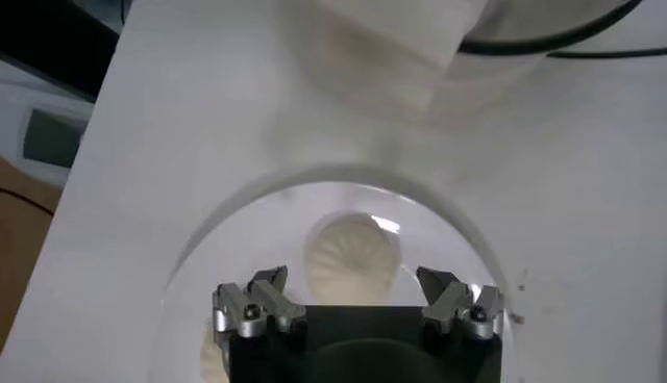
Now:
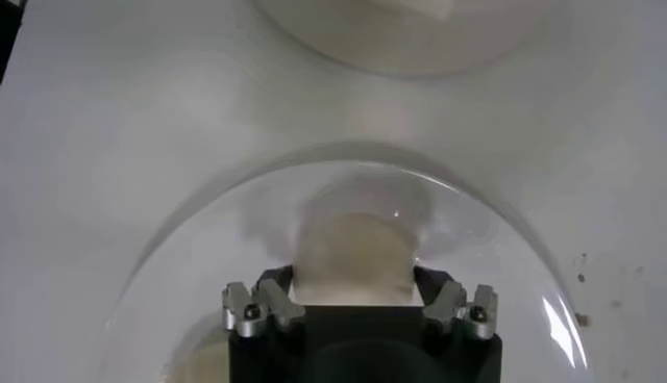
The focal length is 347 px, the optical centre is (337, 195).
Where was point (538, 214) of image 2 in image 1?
[493, 236]
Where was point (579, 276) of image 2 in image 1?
[520, 286]
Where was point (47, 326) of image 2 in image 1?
[112, 289]
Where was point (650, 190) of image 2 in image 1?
[583, 224]
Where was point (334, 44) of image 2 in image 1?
[346, 88]
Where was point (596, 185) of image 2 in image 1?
[541, 216]
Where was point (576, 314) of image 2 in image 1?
[513, 315]
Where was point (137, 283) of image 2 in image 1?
[184, 263]
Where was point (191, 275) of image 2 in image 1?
[224, 260]
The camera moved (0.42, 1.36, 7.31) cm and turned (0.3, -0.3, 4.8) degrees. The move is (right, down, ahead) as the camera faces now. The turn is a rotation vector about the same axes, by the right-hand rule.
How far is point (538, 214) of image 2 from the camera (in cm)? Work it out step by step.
Same point in image 1: (493, 236)
Lens distortion: small
Without the rotation = (493, 236) rotated by (-0.3, 0.3, -4.8) degrees = (498, 225)
Shift in x = 498 − 538 = -40 px
Pixels from centre = 498 − 337 = 161 px
Depth = (focal length × move right − pixels from centre × move ahead) ÷ shift = (347 × 0.42 − 161 × 7.31) ÷ (-40) = (145.74 − 1176.91) ÷ (-40) = -1031.17 ÷ (-40) = 25.8 cm
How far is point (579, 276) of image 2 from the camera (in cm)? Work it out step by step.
Same point in image 1: (520, 286)
Lens distortion: small
Without the rotation = (520, 286) rotated by (-0.3, 0.3, -4.8) degrees = (530, 272)
Shift in x = 530 − 579 = -49 px
Pixels from centre = 530 − 337 = 193 px
Depth = (focal length × move right − pixels from centre × move ahead) ÷ shift = (347 × 0.42 − 193 × 7.31) ÷ (-49) = (145.74 − 1410.83) ÷ (-49) = -1265.09 ÷ (-49) = 25.8 cm
